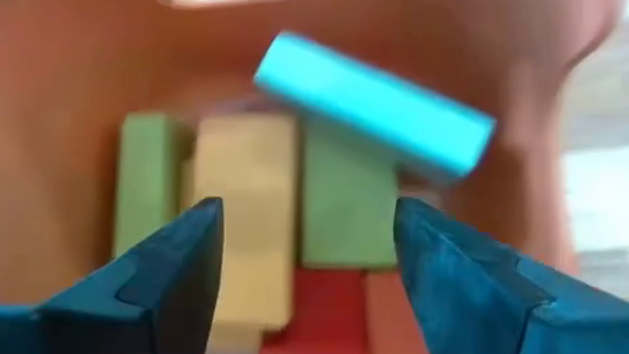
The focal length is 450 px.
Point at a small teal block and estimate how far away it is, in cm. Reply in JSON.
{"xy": [432, 131], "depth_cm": 11.3}
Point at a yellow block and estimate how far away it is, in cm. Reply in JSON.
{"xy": [247, 143], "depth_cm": 13.8}
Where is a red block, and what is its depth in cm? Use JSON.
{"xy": [317, 353], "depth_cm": 13.1}
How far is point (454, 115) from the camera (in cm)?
11.2
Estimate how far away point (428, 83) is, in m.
0.148
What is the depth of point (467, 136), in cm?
11.1
